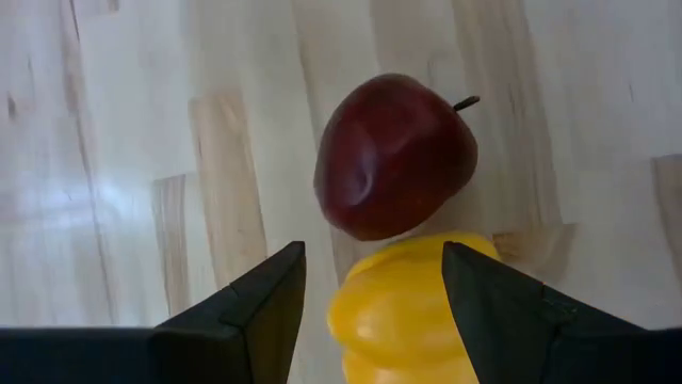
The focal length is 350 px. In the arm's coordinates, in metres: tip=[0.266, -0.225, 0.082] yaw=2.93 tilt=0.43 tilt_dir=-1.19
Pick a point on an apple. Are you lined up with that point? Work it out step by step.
Apple: pixel (399, 148)
Where the gripper would land: (393, 238)
Gap right in the picture ≈ 0.005 m
Gap up in the picture ≈ 0.037 m
Picture right, in the arm's axes = (cos(yaw), sin(yaw)) = (cos(2.93), sin(2.93)) = (-0.978, 0.210)
Picture up, in the arm's axes = (-sin(yaw), cos(yaw)) = (-0.210, -0.978)
Move = gap right × picture right + gap up × picture up = 0.005 × (-0.978, 0.210) + 0.037 × (-0.210, -0.978) = (-0.013, -0.035) m
New position = tip + move = (0.266, -0.225) + (-0.013, -0.035) = (0.253, -0.260) m
Distance to move = √((-0.013)² + (-0.035)²) = 0.037 m
Lined up (within 0.02 m)? 0.037 ≥ 0.02, so no
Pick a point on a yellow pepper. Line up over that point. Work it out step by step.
Yellow pepper: pixel (389, 316)
Where the gripper would land: (393, 238)
Gap right in the picture ≈ 0.001 m
Gap up in the picture ≈ -0.028 m
Picture right, in the arm's axes = (cos(yaw), sin(yaw)) = (cos(2.93), sin(2.93)) = (-0.978, 0.210)
Picture up, in the arm's axes = (-sin(yaw), cos(yaw)) = (-0.210, -0.978)
Move = gap right × picture right + gap up × picture up = 0.001 × (-0.978, 0.210) + (-0.028) × (-0.210, -0.978) = (0.005, 0.028) m
New position = tip + move = (0.266, -0.225) + (0.005, 0.028) = (0.271, -0.197) m
Distance to move = √(0.005² + 0.028²) = 0.028 m
Lined up already (within 0.02 m)? 0.028 ≥ 0.02, so no
